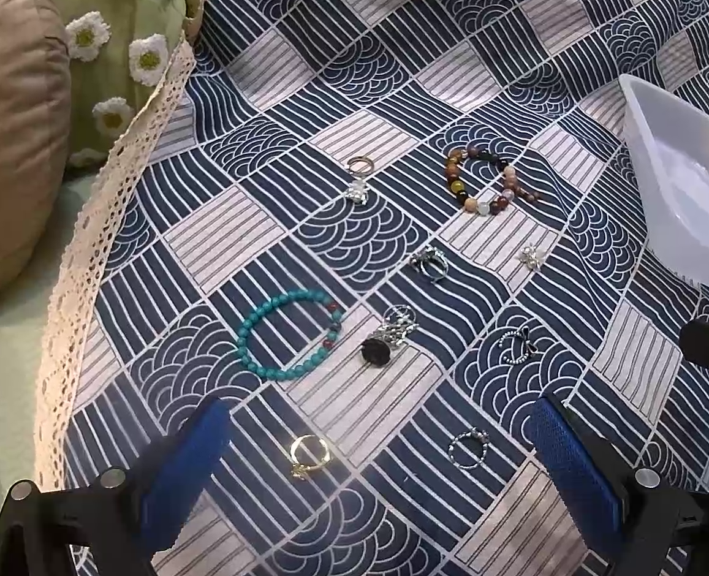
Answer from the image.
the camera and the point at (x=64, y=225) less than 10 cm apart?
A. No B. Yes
A
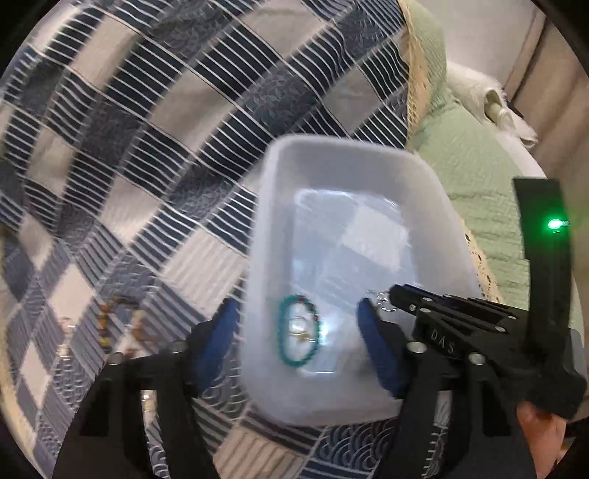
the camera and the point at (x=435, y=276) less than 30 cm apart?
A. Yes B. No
A
